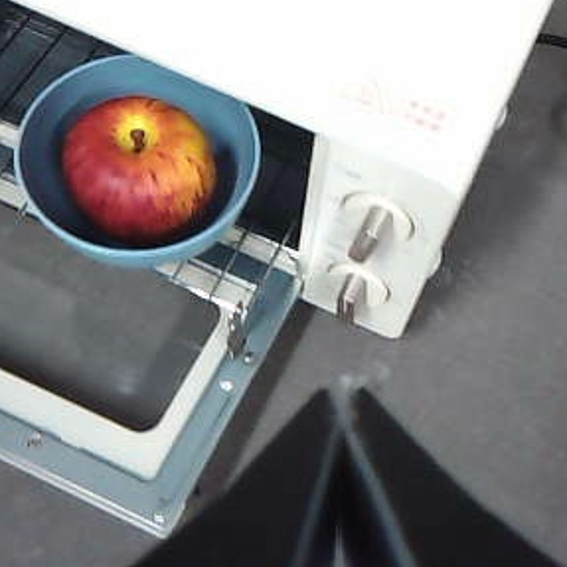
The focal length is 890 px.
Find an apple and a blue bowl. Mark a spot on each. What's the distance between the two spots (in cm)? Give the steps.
Apple: at (139, 162), depth ≈ 42.4 cm
Blue bowl: at (99, 81), depth ≈ 46.0 cm
Difference in the image plane ≈ 5.3 cm
Depth difference = 46.0 − 42.4 = 3.6 cm
Total distance = √(difference in the image plane² + depth difference²) = √(5.3² + 3.6²) = 6.4 cm
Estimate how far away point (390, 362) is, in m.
0.557
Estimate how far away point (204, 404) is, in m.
0.476
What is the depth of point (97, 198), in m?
0.425
